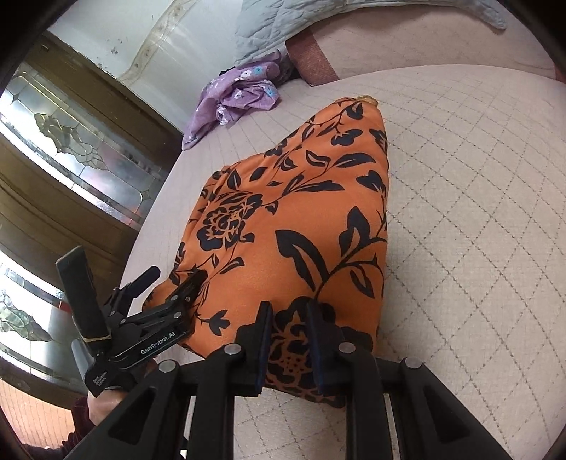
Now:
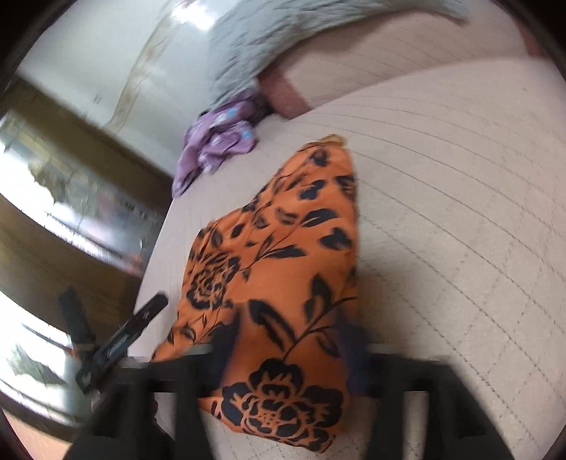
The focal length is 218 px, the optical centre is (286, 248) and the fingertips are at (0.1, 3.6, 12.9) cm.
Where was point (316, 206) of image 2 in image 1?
[351, 150]
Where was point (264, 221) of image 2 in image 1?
[291, 163]
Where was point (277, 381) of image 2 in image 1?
[307, 321]
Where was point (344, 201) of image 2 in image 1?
[378, 150]
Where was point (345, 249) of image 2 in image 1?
[380, 192]
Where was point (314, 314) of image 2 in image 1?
[351, 246]
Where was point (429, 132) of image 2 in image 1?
[456, 114]
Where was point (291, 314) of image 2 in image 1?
[325, 245]
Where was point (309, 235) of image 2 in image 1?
[344, 174]
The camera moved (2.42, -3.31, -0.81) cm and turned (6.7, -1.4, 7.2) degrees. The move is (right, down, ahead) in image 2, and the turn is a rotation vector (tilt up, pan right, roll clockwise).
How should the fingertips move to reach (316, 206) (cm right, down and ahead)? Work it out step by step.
Same point in image 1: (351, 150)
Lens distortion: too large to triangulate
Estimated depth ≈ 18.1 cm
Right of the camera = (x - centre x) × depth / focal length = (316 - 286) × 18.1 / 218 = 2.5 cm
Down from the camera = (y - centre y) × depth / focal length = (206 - 248) × 18.1 / 218 = -3.5 cm
From the fingertips = (right, down, depth) - fingertips = (2.5, -3.5, 18.1) - (0.1, 3.6, 12.9) = (2.4, -7.1, 5.2) cm
Between the fingers? no
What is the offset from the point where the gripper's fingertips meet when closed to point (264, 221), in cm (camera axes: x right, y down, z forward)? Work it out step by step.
Same point in image 1: (291, 163)
Lens distortion: too large to triangulate
Estimated depth ≈ 22.5 cm
Right of the camera = (x - centre x) × depth / focal length = (264 - 286) × 22.5 / 218 = -2.3 cm
Down from the camera = (y - centre y) × depth / focal length = (221 - 248) × 22.5 / 218 = -2.8 cm
From the fingertips = (right, down, depth) - fingertips = (-2.3, -2.8, 22.5) - (0.1, 3.6, 12.9) = (-2.4, -6.4, 9.6) cm
Between the fingers? no
